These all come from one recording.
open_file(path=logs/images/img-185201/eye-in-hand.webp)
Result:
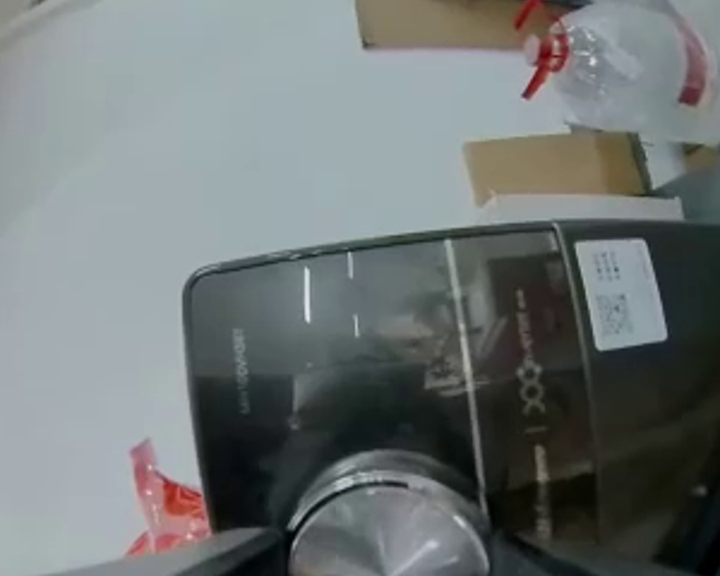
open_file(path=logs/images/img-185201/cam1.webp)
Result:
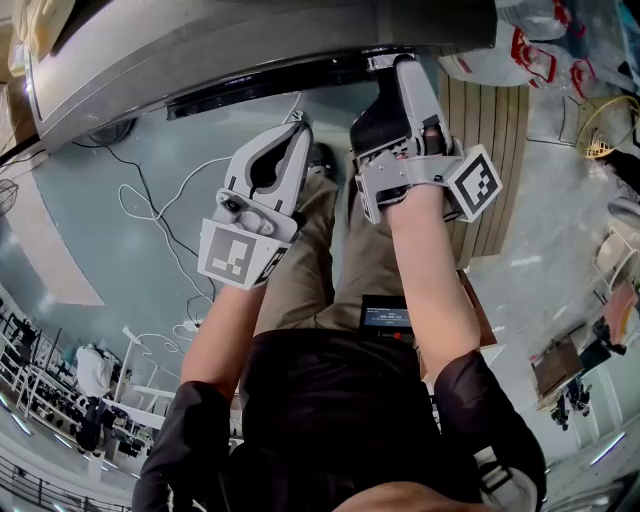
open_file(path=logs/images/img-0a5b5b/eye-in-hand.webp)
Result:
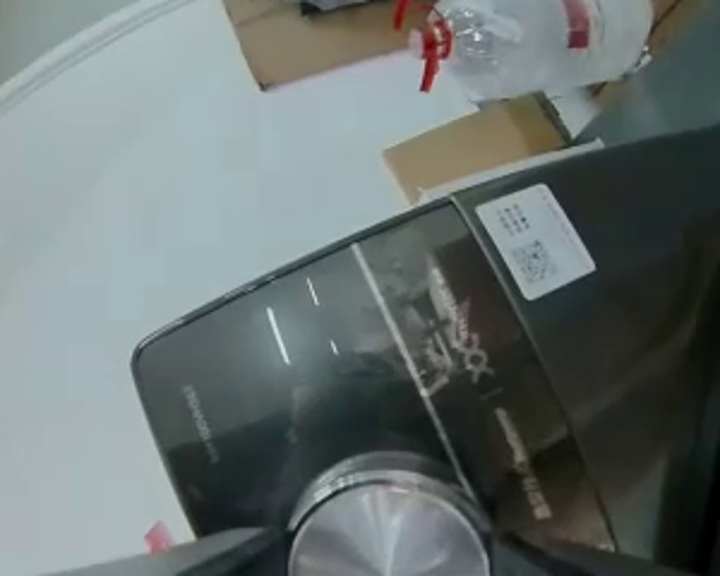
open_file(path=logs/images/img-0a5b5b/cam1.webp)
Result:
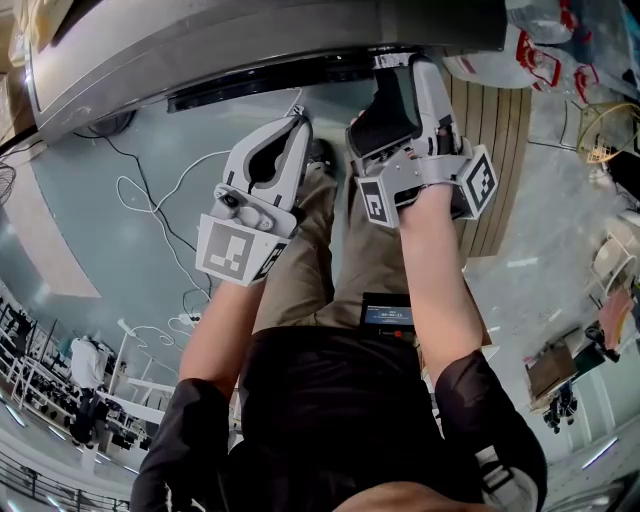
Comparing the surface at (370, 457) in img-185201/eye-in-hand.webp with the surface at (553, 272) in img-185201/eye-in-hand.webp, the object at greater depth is the surface at (553, 272) in img-185201/eye-in-hand.webp.
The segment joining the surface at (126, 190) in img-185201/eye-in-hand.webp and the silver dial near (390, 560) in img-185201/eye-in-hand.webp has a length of 114.4 centimetres.
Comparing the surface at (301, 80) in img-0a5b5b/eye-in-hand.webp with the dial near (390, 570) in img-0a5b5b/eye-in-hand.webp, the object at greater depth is the surface at (301, 80) in img-0a5b5b/eye-in-hand.webp.
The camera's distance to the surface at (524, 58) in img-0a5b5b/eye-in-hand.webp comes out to 59.8 centimetres.
